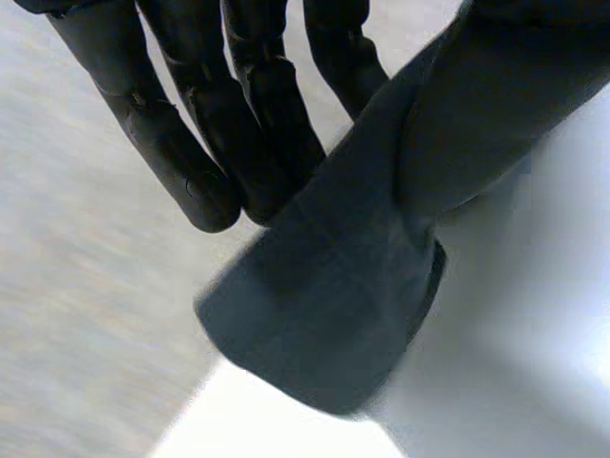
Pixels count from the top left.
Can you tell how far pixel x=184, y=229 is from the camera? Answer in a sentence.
Along the camera's viewing axis, pixel x=184, y=229 is 59.8 cm out.
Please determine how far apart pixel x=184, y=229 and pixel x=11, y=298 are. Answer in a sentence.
The actual distance between pixel x=184, y=229 and pixel x=11, y=298 is close to 22.0 cm.
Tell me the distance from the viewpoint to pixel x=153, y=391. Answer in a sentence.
The distance between the lens and pixel x=153, y=391 is 60.0 cm.
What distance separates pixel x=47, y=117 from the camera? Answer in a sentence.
The camera sees pixel x=47, y=117 at a depth of 53.8 cm.
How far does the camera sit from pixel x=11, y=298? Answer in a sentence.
The photo places pixel x=11, y=298 at a depth of 54.0 cm.
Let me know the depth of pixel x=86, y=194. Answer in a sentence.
From the viewpoint of this photo, pixel x=86, y=194 is 55.8 cm away.
